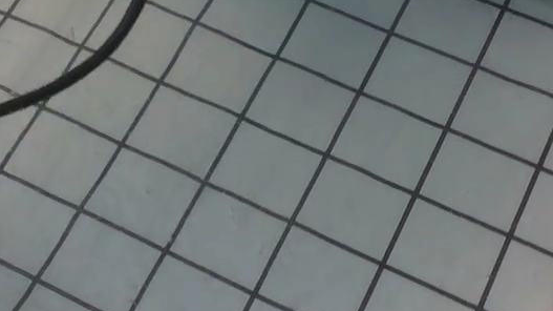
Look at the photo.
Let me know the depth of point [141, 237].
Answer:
The camera is 18.3 in from point [141, 237].
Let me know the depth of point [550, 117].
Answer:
The camera is 19.1 in from point [550, 117].
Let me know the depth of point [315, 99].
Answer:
The camera is 19.4 in from point [315, 99].
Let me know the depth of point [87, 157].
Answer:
The camera is 19.0 in from point [87, 157].
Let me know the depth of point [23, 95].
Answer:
The camera is 19.3 in from point [23, 95].
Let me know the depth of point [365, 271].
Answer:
The camera is 17.9 in from point [365, 271].
